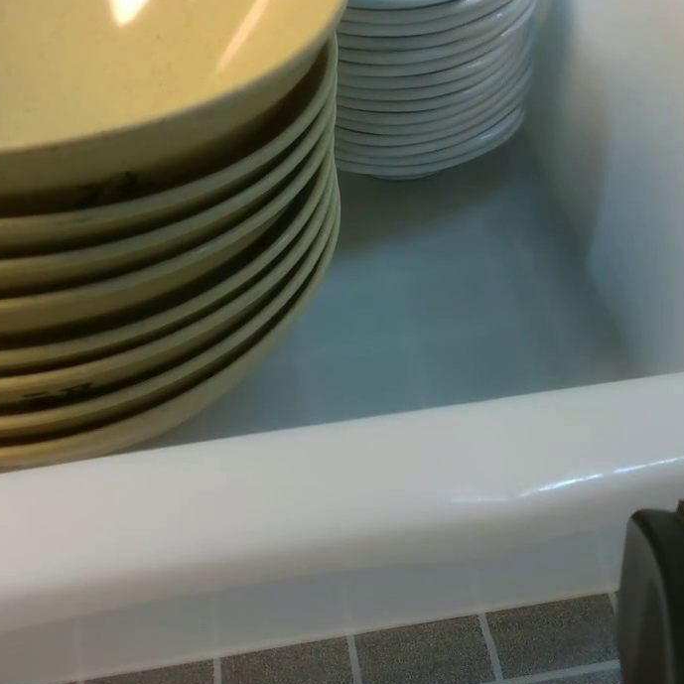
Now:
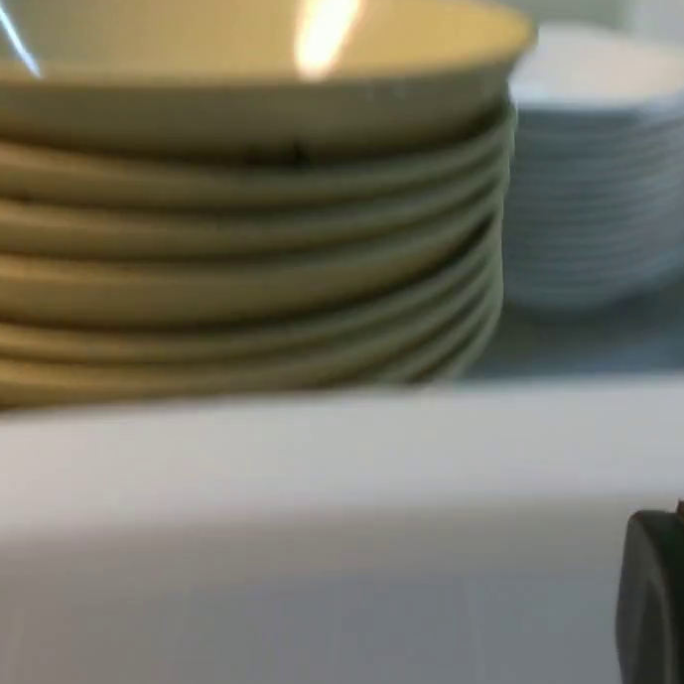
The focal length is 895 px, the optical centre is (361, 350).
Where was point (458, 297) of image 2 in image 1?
[294, 249]
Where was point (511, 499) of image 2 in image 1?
[315, 526]
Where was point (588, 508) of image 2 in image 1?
[371, 527]
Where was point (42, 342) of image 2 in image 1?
out of view
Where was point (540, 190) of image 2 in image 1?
[377, 82]
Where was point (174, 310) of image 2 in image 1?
[37, 321]
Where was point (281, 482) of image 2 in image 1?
[142, 529]
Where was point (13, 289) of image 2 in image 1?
out of view
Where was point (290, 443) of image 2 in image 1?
[147, 489]
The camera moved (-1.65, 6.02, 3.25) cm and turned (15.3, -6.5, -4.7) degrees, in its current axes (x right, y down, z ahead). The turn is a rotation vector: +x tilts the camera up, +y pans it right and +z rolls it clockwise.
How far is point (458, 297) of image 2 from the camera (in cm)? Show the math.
In image 1: (294, 249)
Lens distortion: small
Without the rotation = (294, 249) rotated by (-15.3, 6.5, 4.7) degrees = (395, 489)
Disparity in y = 489 - 297 = 192 px
Pixels from centre = 489 - 350 = 139 px
Depth = (focal length * move down - pixels from centre * move ahead) / disparity = (895 * 6.02 - 139 * 3.25) / 192 = (5387.9 - 451.75) / 192 = 4936.15 / 192 = 25.7 cm
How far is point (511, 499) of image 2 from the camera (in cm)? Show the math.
In image 1: (315, 526)
Lens distortion: small
Without the rotation = (315, 526) rotated by (-15.3, 6.5, 4.7) degrees = (391, 794)
Disparity in y = 794 - 499 = 295 px
Pixels from centre = 794 - 350 = 444 px
Depth = (focal length * move down - pixels from centre * move ahead) / disparity = (895 * 6.02 - 444 * 3.25) / 295 = (5387.9 - 1443) / 295 = 3944.9 / 295 = 13.4 cm
